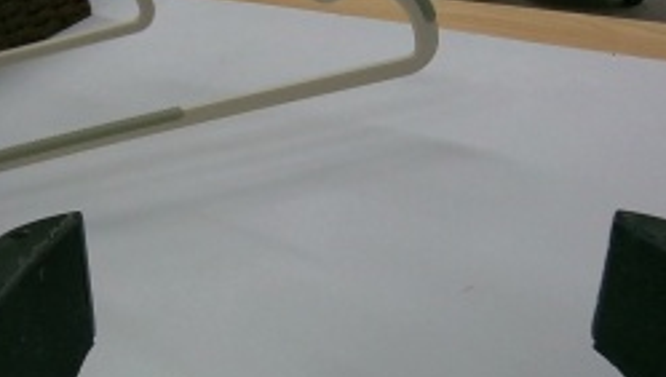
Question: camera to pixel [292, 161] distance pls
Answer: about 327 millimeters

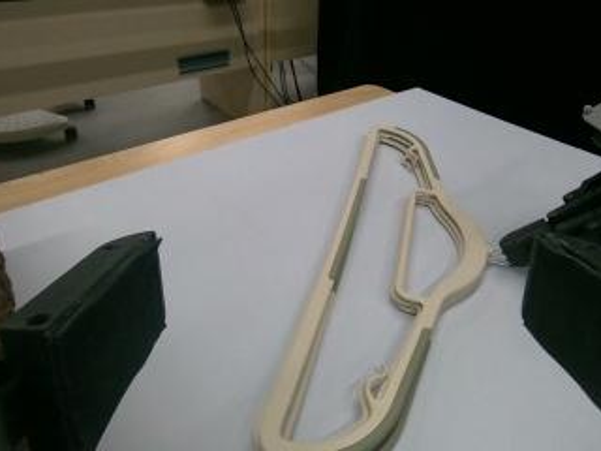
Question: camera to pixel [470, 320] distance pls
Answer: about 300 millimeters

